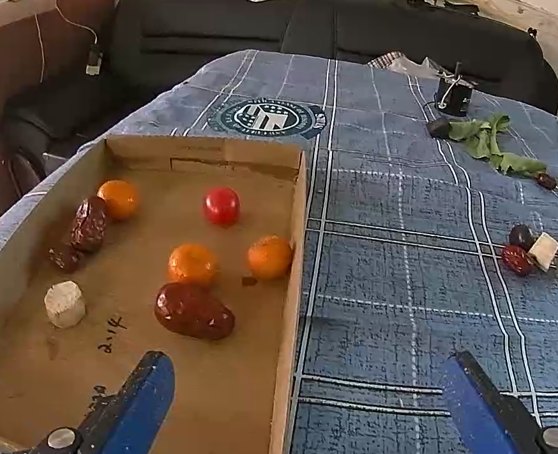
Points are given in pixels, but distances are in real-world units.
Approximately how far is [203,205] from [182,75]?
51.93 inches

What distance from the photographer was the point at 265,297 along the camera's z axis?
261 millimetres

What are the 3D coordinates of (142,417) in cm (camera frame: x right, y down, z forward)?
(-3.5, 4.6, 8.5)

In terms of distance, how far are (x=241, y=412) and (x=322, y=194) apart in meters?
0.229

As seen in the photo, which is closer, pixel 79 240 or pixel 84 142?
pixel 79 240

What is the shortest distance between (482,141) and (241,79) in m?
0.393

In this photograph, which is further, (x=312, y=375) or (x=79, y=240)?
(x=79, y=240)

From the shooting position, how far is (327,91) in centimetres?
61.0

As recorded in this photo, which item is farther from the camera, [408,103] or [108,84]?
[108,84]

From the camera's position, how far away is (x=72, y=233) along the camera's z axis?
10.60 inches

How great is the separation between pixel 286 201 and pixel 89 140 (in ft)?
3.785

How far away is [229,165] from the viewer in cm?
37.5

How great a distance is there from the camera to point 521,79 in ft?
3.866

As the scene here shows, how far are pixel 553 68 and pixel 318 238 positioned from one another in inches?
65.38

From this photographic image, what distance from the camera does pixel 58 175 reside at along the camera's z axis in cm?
37.1

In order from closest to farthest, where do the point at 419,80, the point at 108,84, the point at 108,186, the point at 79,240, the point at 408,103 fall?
the point at 79,240 < the point at 108,186 < the point at 408,103 < the point at 419,80 < the point at 108,84

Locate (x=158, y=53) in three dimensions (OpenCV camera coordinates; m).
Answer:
(-0.510, -0.724, 1.477)

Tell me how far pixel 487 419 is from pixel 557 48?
5.991 feet

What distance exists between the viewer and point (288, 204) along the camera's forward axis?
34.9 centimetres

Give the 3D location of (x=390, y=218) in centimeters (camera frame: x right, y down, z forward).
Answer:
(10.1, -0.8, 34.9)

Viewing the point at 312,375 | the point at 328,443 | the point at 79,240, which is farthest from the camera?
the point at 79,240

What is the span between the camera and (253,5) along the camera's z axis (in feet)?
4.388

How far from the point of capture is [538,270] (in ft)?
0.981
